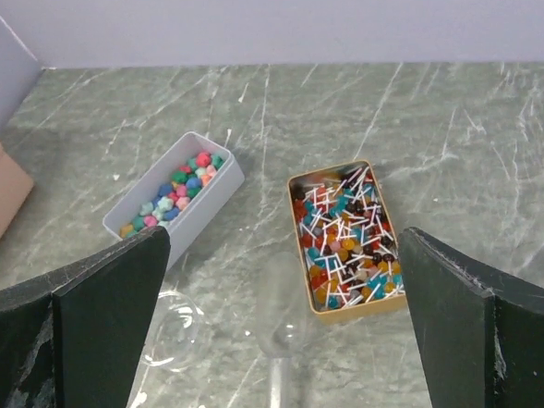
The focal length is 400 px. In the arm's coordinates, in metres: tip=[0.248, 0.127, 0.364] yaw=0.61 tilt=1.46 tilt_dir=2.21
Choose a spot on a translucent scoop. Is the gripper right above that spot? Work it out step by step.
Translucent scoop: pixel (283, 303)
Spot straight below the gripper: (360, 377)
Offset right in the image ≈ -0.090 m
Offset up in the image ≈ 0.086 m
Image right, in the arm's axes = (cos(yaw), sin(yaw)) = (cos(0.61), sin(0.61)) = (0.820, 0.573)
Image up, in the arm's axes = (-sin(yaw), cos(yaw)) = (-0.573, 0.820)
Move = offset right × image right + offset up × image up = -0.090 × (0.820, 0.573) + 0.086 × (-0.573, 0.820) = (-0.123, 0.019) m
New position = tip + move = (0.248, 0.127) + (-0.123, 0.019) = (0.125, 0.146) m
Length of the move = √((-0.123)² + 0.019²) = 0.124 m
Lined up (within 0.02 m)? 0.124 ≥ 0.02, so no
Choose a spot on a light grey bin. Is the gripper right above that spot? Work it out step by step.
Light grey bin: pixel (185, 228)
Spot straight below the gripper: (360, 377)
Offset right in the image ≈ -0.223 m
Offset up in the image ≈ 0.187 m
Image right, in the arm's axes = (cos(yaw), sin(yaw)) = (cos(0.61), sin(0.61)) = (0.820, 0.573)
Image up, in the arm's axes = (-sin(yaw), cos(yaw)) = (-0.573, 0.820)
Move = offset right × image right + offset up × image up = -0.223 × (0.820, 0.573) + 0.187 × (-0.573, 0.820) = (-0.290, 0.026) m
New position = tip + move = (0.248, 0.127) + (-0.290, 0.026) = (-0.042, 0.153) m
Length of the move = √((-0.290)² + 0.026²) = 0.291 m
Lined up (within 0.02 m)? 0.291 ≥ 0.02, so no
